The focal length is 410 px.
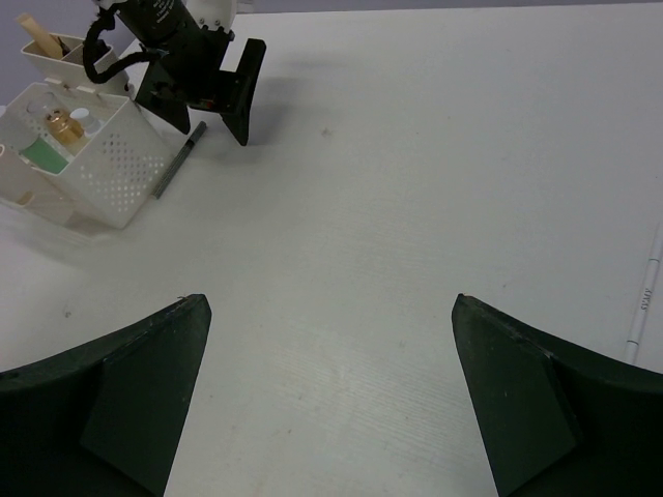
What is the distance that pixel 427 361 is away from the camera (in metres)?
0.319

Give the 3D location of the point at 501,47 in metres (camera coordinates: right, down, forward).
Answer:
(0.211, -0.242, 0.490)

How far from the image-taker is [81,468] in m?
0.076

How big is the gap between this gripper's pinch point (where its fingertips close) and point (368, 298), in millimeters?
216

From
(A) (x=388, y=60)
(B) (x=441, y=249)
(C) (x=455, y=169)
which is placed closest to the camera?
(B) (x=441, y=249)

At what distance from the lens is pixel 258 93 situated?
1.857ft

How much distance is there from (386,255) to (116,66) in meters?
0.352

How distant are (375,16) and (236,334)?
0.500 m

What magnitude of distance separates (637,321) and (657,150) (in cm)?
17.3

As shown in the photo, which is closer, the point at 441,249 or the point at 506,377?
the point at 506,377

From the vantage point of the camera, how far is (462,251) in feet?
1.185

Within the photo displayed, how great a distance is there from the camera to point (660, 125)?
1.237ft

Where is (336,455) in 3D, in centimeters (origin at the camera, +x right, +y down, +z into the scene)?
(0.6, 15.4, 30.0)

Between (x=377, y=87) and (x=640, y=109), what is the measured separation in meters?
0.276

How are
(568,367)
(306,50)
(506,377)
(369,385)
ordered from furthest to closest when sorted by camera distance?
(306,50)
(369,385)
(506,377)
(568,367)

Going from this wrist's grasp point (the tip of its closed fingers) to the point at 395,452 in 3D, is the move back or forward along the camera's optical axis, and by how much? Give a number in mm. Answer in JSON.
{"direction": "forward", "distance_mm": 142}

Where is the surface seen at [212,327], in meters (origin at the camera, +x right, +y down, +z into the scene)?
(-0.109, 0.076, 0.385)

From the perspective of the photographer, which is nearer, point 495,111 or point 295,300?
point 295,300

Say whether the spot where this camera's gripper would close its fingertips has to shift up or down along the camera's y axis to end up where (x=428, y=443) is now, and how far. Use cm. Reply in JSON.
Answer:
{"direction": "down", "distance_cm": 11.9}

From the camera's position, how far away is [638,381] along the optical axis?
0.223 ft

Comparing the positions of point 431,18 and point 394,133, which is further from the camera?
point 431,18

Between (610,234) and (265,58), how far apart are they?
0.507 metres

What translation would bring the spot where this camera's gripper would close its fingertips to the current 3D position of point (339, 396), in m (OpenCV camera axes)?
(0.009, 0.097, 0.173)

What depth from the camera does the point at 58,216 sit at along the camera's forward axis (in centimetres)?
45.1

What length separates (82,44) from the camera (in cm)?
47.7

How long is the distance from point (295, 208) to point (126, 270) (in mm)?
202

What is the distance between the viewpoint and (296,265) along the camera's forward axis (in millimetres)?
398
